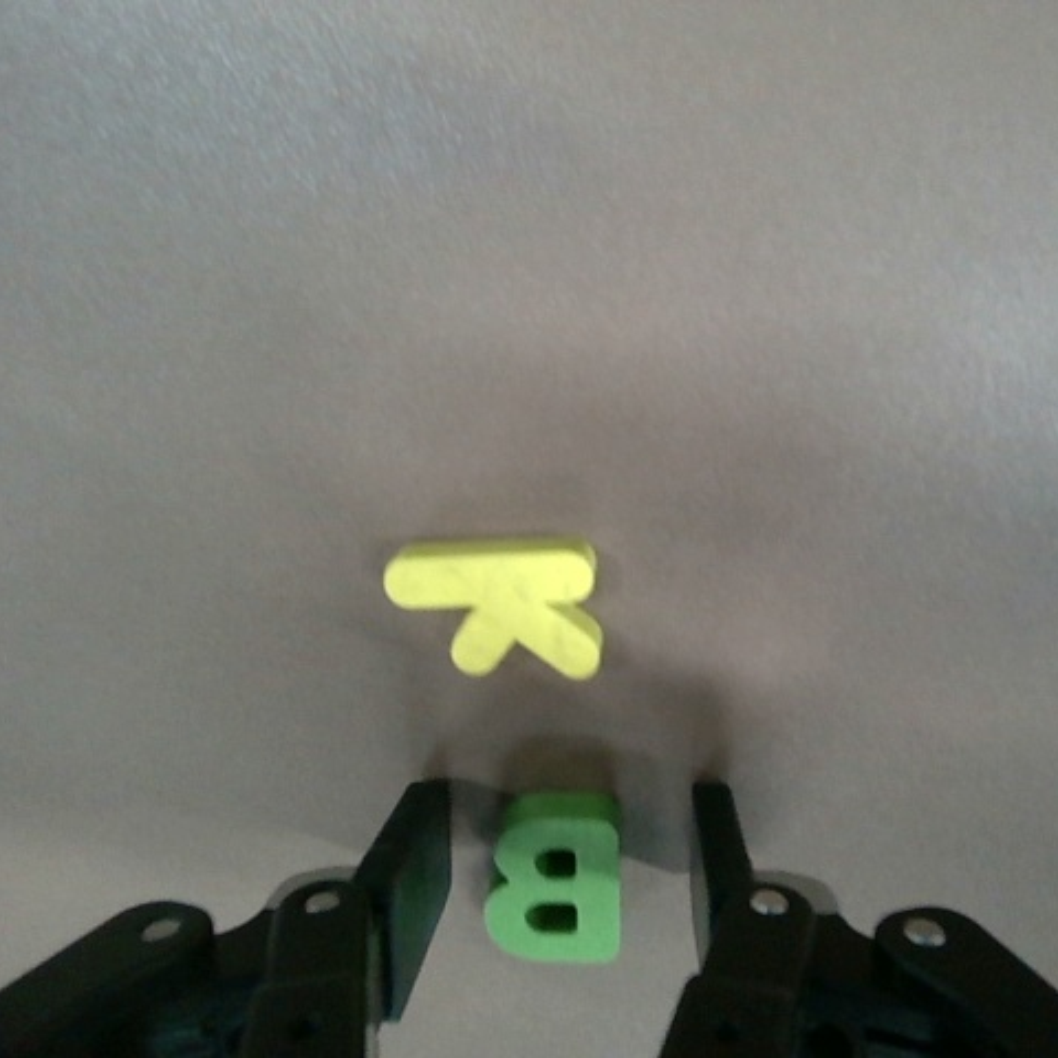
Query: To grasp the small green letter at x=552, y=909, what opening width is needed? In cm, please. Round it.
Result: about 2 centimeters
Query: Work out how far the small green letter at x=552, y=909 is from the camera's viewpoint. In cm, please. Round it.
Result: about 16 centimeters
